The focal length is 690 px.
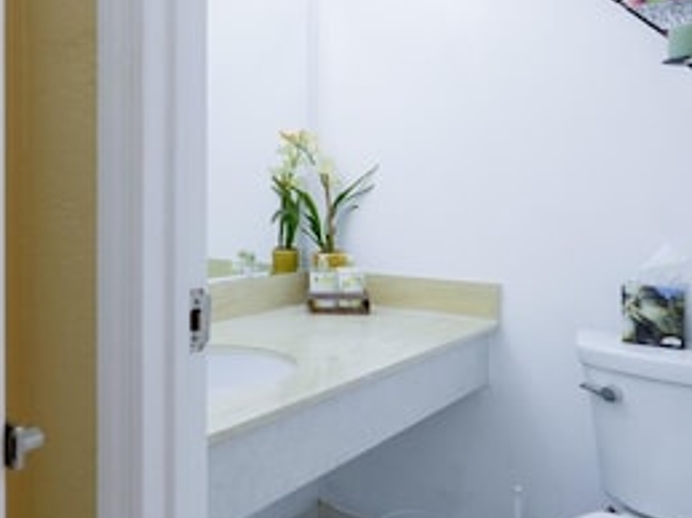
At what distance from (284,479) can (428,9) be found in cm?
148

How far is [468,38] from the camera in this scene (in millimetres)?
2138

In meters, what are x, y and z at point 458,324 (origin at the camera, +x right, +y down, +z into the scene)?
(0.28, 0.17, 2.11)

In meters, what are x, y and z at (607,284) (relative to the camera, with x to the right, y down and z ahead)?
(0.63, 0.05, 2.06)

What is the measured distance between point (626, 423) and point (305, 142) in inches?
42.9

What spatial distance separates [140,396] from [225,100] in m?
1.39

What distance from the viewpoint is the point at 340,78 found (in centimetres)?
231

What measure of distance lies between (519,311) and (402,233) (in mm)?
389

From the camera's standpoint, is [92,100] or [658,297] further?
[658,297]

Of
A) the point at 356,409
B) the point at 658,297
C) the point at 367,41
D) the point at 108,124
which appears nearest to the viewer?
the point at 108,124

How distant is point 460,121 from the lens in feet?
7.12

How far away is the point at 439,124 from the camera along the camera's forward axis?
2196 millimetres

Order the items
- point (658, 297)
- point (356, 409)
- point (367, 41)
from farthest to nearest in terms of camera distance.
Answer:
point (367, 41) > point (658, 297) > point (356, 409)

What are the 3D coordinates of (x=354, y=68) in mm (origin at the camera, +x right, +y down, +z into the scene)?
(6, -625, 2296)

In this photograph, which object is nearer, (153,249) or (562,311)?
(153,249)

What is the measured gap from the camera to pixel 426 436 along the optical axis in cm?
231

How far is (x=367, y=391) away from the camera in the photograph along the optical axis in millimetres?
1581

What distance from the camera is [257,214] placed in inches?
85.1

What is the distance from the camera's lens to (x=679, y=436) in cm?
180

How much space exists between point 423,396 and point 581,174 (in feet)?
2.39

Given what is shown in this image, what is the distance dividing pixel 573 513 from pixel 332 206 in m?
1.06

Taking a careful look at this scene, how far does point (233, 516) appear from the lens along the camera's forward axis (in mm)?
1193

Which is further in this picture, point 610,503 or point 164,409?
point 610,503
